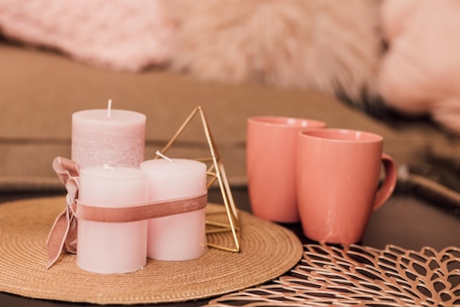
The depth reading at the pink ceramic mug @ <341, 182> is 98.0 cm.
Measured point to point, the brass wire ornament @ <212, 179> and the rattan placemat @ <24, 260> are 25.6 cm apart.
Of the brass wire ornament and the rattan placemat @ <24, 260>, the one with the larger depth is the brass wire ornament.
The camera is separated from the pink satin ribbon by 85.0 cm.
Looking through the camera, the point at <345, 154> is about 97.1 cm away.
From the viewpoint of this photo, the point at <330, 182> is 98.3 cm away.
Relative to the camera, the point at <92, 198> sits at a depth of 85.9 cm.
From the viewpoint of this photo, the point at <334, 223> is 99.6 cm away.
